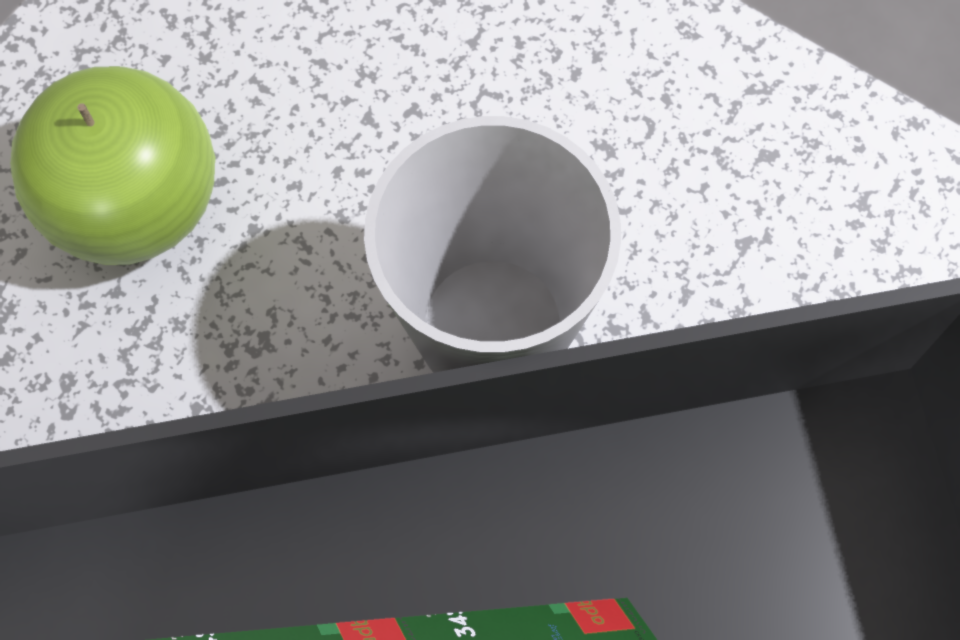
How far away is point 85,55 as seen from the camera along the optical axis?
0.511 metres

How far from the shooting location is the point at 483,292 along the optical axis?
1.557ft

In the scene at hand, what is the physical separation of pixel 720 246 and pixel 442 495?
0.128 m

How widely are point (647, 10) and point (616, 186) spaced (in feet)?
0.235

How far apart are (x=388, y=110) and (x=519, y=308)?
0.089 metres

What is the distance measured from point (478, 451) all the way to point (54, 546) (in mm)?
137

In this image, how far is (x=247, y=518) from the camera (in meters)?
0.450

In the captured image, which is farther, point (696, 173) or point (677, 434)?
point (696, 173)

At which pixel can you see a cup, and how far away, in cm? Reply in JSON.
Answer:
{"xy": [491, 240], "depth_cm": 46.7}

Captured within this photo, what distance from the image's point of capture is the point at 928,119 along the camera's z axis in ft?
1.640

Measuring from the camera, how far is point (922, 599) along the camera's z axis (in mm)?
440

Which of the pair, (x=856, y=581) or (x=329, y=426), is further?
(x=856, y=581)

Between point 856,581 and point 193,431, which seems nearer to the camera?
point 193,431

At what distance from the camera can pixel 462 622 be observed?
373 mm

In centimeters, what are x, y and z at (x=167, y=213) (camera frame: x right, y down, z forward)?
(-9.8, -3.3, 44.6)

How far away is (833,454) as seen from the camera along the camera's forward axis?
1.496 feet

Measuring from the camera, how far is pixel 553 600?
441 mm

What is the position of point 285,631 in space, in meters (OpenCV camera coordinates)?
(-0.048, 0.077, 0.352)
